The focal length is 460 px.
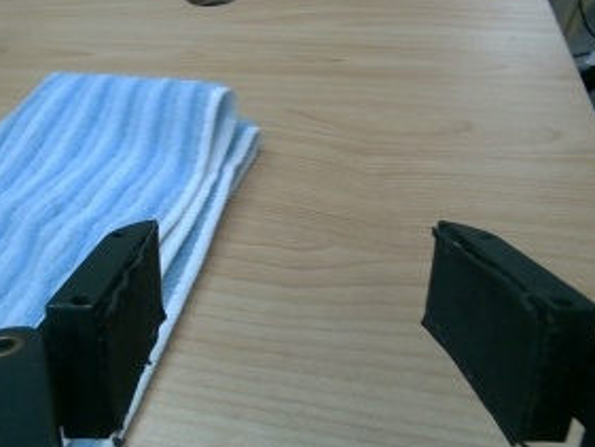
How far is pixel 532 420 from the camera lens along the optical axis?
0.236 ft

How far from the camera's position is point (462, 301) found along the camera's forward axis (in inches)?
3.47

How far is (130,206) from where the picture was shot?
192mm

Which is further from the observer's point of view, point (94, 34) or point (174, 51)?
point (94, 34)

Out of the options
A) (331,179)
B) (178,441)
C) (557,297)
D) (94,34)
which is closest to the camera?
(557,297)

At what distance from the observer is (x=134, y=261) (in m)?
0.081

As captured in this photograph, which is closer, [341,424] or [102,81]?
[341,424]

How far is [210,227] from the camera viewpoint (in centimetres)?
19.2

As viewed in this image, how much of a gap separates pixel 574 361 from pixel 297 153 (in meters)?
0.181

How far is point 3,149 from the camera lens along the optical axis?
209 millimetres

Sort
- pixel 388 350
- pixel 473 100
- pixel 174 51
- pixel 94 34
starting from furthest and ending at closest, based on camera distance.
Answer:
pixel 94 34 > pixel 174 51 > pixel 473 100 > pixel 388 350

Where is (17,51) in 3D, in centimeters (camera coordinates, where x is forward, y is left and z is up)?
(32.1, 20.7, 12.7)

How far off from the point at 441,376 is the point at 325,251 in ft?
0.213

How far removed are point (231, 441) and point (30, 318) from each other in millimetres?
84

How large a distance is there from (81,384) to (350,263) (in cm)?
13.5

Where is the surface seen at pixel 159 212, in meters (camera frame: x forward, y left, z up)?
(0.190, 0.058, 0.004)

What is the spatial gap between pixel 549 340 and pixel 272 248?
13.6 cm

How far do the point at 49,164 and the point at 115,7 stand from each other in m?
0.219

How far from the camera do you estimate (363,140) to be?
243mm

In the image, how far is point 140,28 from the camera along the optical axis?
337mm

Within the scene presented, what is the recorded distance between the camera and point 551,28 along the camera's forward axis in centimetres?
31.4

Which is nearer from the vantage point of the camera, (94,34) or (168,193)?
(168,193)

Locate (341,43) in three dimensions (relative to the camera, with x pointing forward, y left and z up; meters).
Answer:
(0.311, -0.029, 0.121)
